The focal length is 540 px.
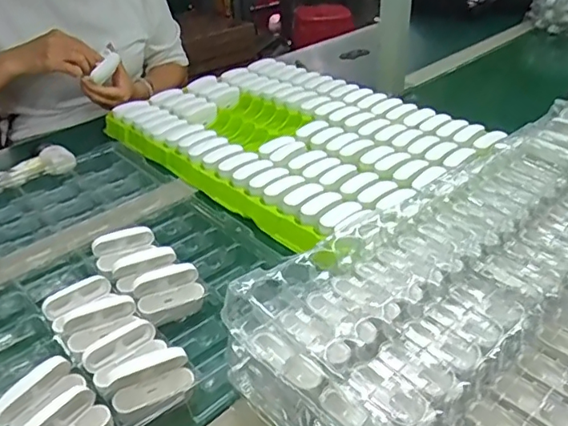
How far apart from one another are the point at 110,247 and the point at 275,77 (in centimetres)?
54.7

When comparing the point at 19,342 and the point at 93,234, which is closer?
the point at 19,342

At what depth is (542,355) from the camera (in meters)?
0.395

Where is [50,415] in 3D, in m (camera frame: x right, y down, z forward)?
(-0.175, 0.153, 0.408)

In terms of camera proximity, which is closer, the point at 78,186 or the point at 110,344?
the point at 110,344

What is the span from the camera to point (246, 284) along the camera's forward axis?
39.3cm

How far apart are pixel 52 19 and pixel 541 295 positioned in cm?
87.2

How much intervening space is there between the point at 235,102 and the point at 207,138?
0.184m

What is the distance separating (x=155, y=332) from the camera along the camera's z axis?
0.493 metres

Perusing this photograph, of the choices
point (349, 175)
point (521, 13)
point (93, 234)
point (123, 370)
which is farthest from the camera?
point (521, 13)

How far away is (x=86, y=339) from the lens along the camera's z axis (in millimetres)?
493

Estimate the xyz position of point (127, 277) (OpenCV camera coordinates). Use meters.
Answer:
(-0.161, 0.067, 0.560)

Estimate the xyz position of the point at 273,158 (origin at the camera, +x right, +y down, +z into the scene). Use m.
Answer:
(-0.015, -0.078, 0.767)

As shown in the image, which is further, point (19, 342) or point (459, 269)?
point (19, 342)

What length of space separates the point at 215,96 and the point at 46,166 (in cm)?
33.7

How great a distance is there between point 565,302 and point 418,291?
11.8cm

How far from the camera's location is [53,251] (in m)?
0.621

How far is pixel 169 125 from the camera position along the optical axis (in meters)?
0.850

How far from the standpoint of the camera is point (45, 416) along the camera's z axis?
40.7cm

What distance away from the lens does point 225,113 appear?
916 mm

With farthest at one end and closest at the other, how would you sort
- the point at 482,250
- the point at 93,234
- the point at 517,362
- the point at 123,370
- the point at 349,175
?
the point at 349,175 > the point at 93,234 > the point at 482,250 > the point at 123,370 > the point at 517,362

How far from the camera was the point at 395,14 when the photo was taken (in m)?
0.964

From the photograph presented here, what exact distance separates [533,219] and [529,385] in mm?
217
